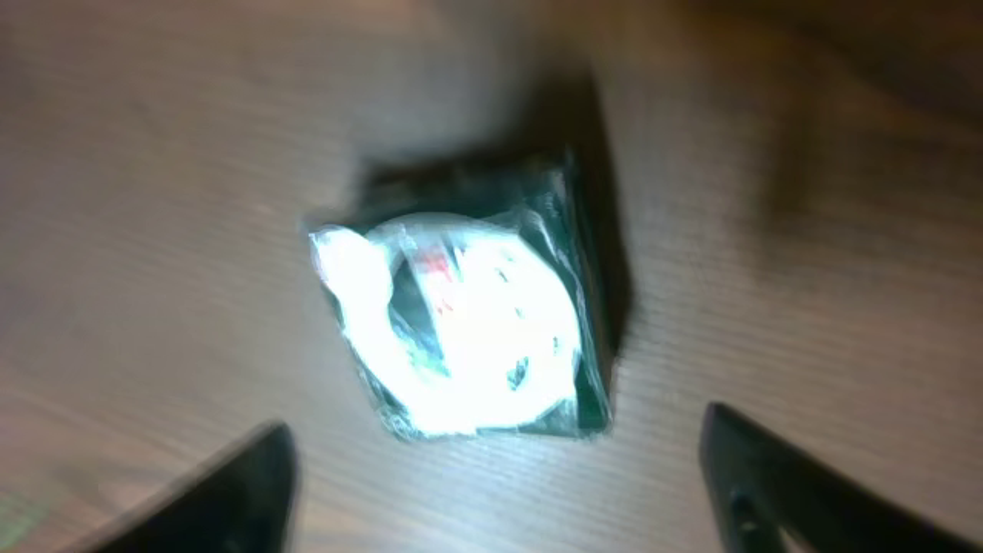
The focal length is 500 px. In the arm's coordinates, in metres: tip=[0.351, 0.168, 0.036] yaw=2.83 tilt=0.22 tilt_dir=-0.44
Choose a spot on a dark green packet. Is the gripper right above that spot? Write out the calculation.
Dark green packet: at (519, 197)
Spot straight below the gripper: (503, 403)
Gap right in the image ~ 0.002 m
Gap up in the image ~ 0.047 m
Image right, in the arm's axes = (cos(yaw), sin(yaw)) = (cos(2.83), sin(2.83)) = (-0.952, 0.307)
Image up, in the arm's axes = (-sin(yaw), cos(yaw)) = (-0.307, -0.952)
Move = gap right * image right + gap up * image up = 0.002 * (-0.952, 0.307) + 0.047 * (-0.307, -0.952) = (-0.016, -0.044) m
New position = tip + move = (0.351, 0.168) + (-0.016, -0.044) = (0.335, 0.124) m
Distance to move = sqrt((-0.016)**2 + (-0.044)**2) = 0.047 m
Lined up (within 0.02 m)? 0.047 >= 0.02, so no
